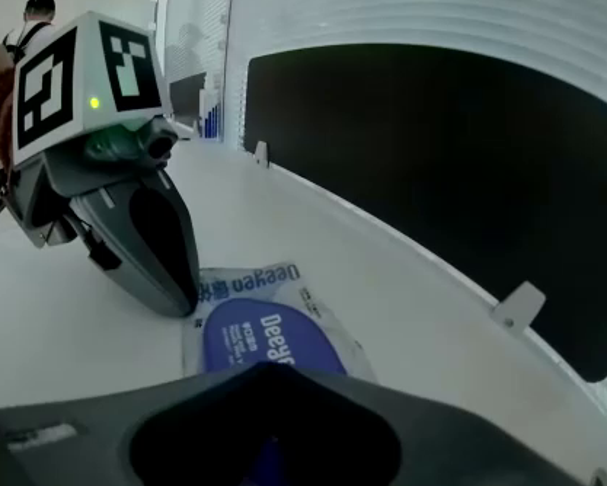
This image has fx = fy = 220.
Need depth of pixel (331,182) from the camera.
roughly 38.8 cm

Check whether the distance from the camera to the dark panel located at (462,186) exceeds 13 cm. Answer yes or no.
yes

